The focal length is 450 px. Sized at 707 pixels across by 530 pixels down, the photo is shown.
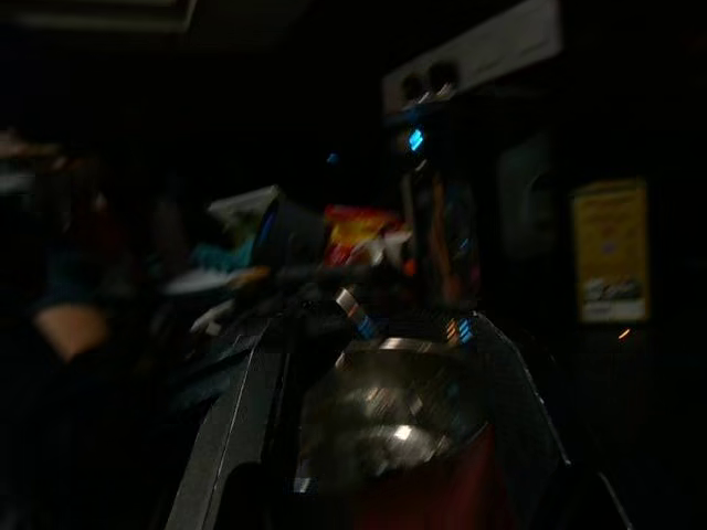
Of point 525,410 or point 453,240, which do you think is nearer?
point 525,410

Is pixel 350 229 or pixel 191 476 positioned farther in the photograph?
pixel 350 229

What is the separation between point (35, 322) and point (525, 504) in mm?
734

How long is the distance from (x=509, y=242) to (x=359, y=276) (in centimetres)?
22.2

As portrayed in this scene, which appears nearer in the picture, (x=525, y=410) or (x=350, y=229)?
(x=525, y=410)

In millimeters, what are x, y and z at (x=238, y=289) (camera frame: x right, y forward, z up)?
(-221, 868, -67)

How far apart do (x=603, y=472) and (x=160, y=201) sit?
108.8 centimetres

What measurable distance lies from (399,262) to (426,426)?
0.458 meters

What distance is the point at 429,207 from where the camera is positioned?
43.1 centimetres

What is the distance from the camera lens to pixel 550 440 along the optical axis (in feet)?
0.229

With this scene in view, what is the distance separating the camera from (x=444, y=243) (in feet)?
1.458

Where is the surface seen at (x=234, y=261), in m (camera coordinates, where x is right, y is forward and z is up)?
(-0.258, 0.985, -0.013)

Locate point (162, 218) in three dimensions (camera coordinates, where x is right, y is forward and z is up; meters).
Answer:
(-0.434, 1.028, 0.085)

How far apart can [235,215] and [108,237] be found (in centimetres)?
26.8

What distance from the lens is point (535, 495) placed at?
72 millimetres

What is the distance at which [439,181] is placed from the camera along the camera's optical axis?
1.359 ft

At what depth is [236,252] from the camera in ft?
3.367

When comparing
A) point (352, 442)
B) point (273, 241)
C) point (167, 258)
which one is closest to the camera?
point (352, 442)

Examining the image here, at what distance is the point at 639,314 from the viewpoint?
1.438 feet

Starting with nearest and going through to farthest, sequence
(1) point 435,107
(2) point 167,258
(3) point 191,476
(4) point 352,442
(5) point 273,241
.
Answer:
1. (3) point 191,476
2. (4) point 352,442
3. (1) point 435,107
4. (5) point 273,241
5. (2) point 167,258

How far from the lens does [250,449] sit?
0.067 m

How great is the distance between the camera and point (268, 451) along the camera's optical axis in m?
0.068

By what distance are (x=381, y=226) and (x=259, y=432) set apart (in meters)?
0.717
